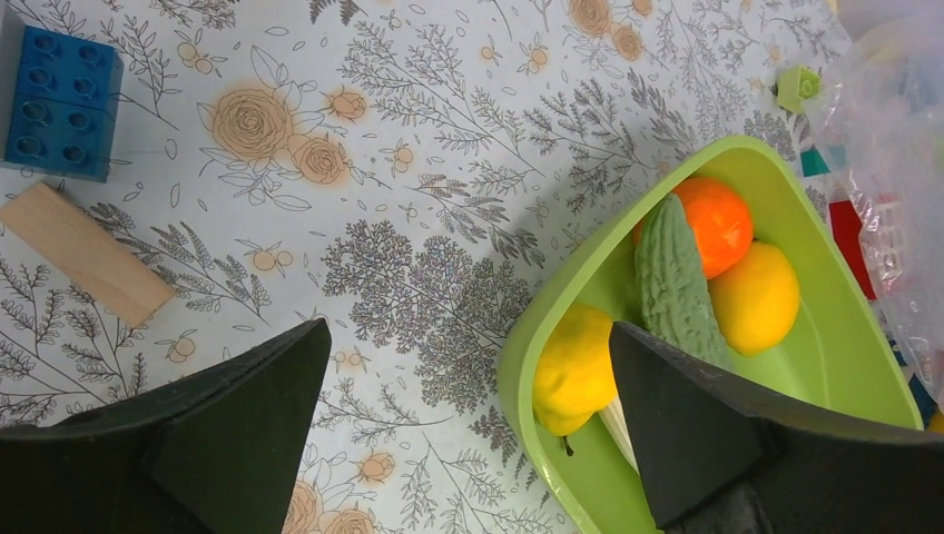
Suppose the gripper picks items starting from the bottom of the frame and working up. Which of the blue brick at (60, 132) or the wooden block at (43, 219) does it pick second?
=> The blue brick.
Sliding the wooden block at (43, 219) straight sideways out of the frame, which way is the shorter trip, right or left?
=> Left.
If a sheet slid horizontally across the camera's lens and covered the blue brick at (60, 132) before the yellow fruit at (755, 289), which side did it come in from, left or right?
=> Left.
If a robot mixed up left and right and fetched what it thought was the right one of the yellow fruit at (755, 289) and the blue brick at (60, 132) in this image, which would it bring, the blue brick at (60, 132) or the yellow fruit at (755, 289)?
=> The blue brick.
After a top-bottom mirror of this image, would the wooden block at (43, 219) sit in the right or left half?
=> Left.
First claim: the yellow fruit at (755, 289) is nearer the camera than the blue brick at (60, 132). Second claim: the blue brick at (60, 132) is nearer the camera than the yellow fruit at (755, 289). Which is false, the first claim or the second claim?
=> The first claim.
